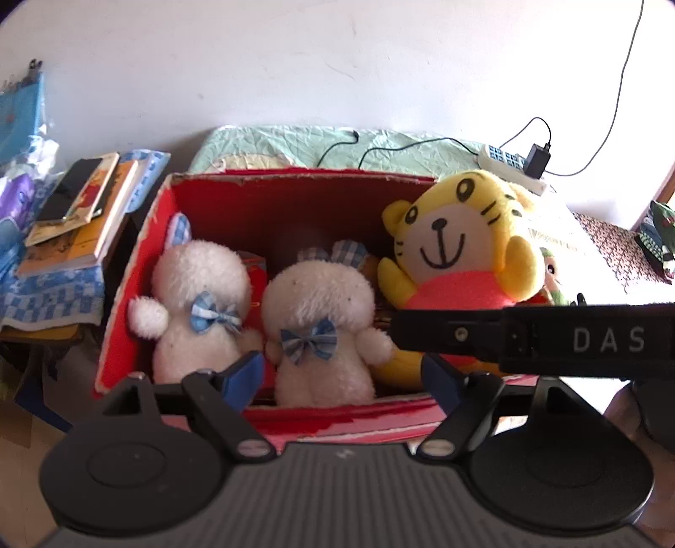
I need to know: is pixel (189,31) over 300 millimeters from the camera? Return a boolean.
true
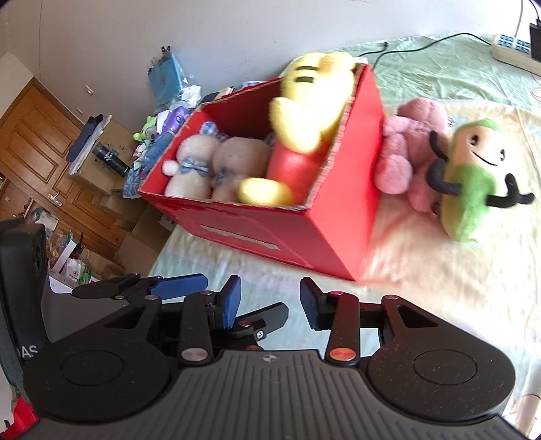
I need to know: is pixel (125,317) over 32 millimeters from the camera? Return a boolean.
true
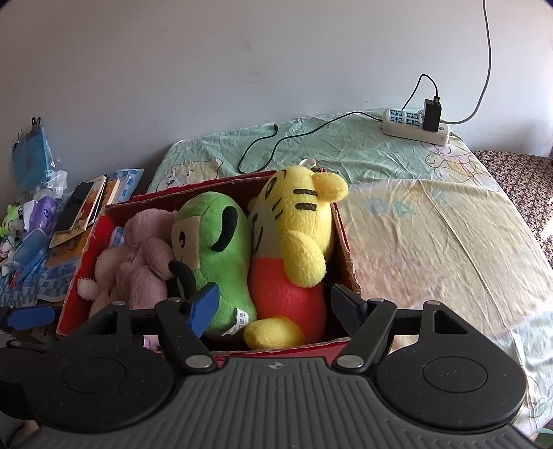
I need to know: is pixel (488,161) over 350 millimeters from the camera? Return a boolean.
true
